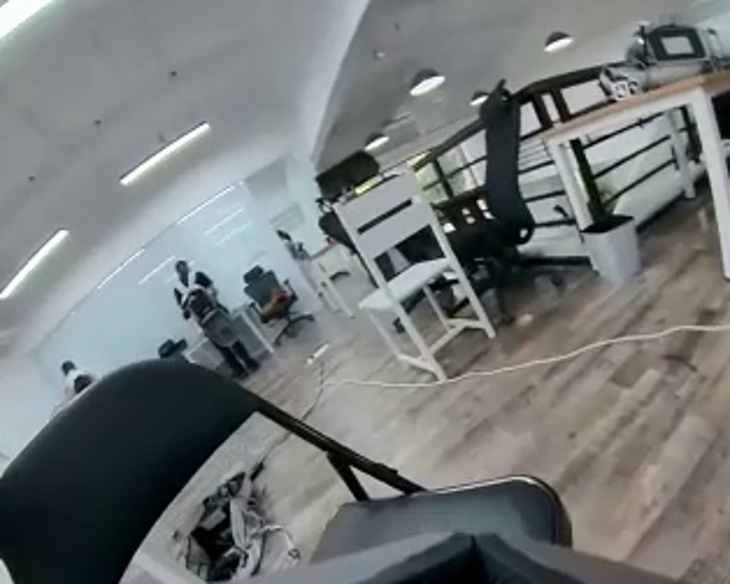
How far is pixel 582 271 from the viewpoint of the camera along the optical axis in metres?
1.686

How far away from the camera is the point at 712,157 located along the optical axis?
0.789 m

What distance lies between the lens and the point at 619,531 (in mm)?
480

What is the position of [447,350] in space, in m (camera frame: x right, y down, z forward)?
(0.426, 0.302, 1.789)

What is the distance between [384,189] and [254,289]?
446.5cm

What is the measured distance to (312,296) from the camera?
19.522 feet

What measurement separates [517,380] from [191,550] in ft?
5.250

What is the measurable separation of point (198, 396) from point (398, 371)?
1506 millimetres

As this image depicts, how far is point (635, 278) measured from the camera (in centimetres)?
129.8

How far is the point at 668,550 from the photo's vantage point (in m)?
0.374

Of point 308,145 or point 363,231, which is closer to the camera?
point 363,231

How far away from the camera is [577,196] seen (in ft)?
4.967

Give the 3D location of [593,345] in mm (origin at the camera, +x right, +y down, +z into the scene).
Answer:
(822, 174, 1073)

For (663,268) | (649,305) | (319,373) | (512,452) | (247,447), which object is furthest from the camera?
(319,373)

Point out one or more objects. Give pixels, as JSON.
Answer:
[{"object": "seat", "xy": [440, 510]}]

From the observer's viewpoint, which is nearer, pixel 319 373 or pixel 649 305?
pixel 649 305

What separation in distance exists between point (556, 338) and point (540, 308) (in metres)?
0.342

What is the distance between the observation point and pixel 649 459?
0.568 m
